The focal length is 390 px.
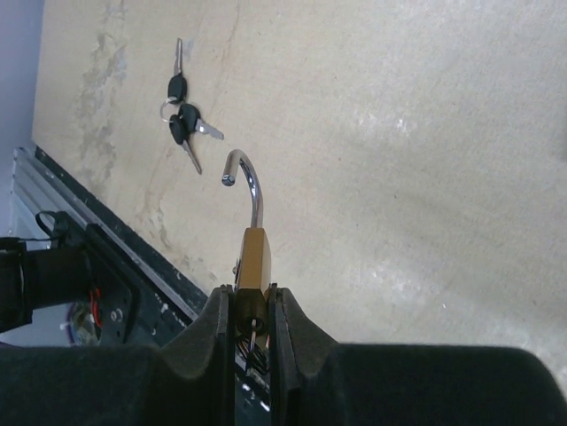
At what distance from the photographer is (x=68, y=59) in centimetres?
45.7

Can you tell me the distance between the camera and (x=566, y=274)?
167mm

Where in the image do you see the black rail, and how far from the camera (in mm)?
(108, 253), 401 mm

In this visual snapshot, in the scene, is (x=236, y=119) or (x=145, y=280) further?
(x=145, y=280)

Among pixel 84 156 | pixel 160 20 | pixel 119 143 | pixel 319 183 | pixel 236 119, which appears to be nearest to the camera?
pixel 319 183

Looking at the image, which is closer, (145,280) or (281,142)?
(281,142)

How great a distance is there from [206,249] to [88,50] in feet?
0.957

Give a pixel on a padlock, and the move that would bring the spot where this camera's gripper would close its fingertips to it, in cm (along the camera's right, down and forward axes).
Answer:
(256, 257), offset (0.2, -1.2, -1.1)

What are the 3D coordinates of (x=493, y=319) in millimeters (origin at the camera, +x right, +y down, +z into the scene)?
(97, 49, 184)

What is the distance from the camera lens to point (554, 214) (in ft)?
0.552

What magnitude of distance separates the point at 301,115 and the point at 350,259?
9.5 centimetres

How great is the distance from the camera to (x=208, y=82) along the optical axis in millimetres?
299

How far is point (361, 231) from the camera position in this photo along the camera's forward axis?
0.224m

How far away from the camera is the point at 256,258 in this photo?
0.136 m

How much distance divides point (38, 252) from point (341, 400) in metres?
0.433

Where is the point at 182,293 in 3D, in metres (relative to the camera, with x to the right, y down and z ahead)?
(-0.089, 0.070, 0.332)

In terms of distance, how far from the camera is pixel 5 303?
1.073 ft

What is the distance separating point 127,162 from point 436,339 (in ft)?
1.046

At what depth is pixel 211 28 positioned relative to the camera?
29.5 cm
